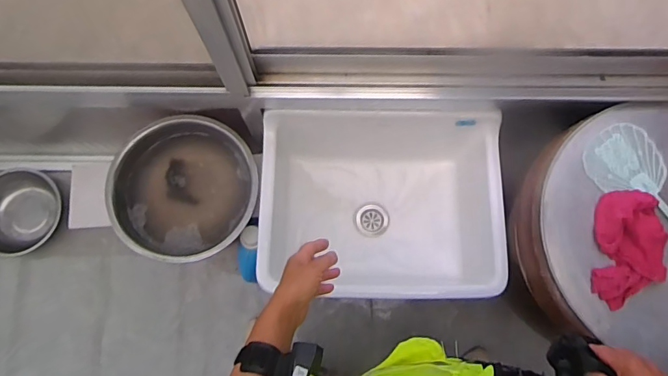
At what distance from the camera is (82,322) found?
4.274ft

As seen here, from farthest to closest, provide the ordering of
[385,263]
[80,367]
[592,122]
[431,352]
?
[80,367] → [385,263] → [592,122] → [431,352]

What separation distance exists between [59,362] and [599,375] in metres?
1.335

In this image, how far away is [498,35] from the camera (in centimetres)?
159.6

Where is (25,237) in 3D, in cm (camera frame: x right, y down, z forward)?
(-86.8, 14.0, 126.5)

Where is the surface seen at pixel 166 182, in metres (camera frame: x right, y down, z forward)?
(-0.398, -0.013, 1.064)

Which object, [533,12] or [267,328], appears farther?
[533,12]

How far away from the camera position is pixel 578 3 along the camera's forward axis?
5.281ft

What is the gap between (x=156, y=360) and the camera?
1.305 metres

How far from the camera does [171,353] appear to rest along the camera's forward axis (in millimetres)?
1308

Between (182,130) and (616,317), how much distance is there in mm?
987

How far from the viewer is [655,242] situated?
2.664ft

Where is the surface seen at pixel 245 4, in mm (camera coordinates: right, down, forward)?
(-209, -430, 1057)

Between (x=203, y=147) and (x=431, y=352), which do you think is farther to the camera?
(x=203, y=147)

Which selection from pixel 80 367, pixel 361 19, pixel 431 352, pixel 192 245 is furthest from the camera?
pixel 361 19

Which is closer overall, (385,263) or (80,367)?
(385,263)

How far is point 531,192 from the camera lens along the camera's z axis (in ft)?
2.896

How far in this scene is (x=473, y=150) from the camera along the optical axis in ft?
3.588

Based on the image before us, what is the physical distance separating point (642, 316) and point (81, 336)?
138.1 cm

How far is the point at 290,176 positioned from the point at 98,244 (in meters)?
0.628

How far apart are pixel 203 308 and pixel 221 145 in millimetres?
536

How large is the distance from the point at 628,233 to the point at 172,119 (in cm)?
97.6

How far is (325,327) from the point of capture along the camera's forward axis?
1295mm
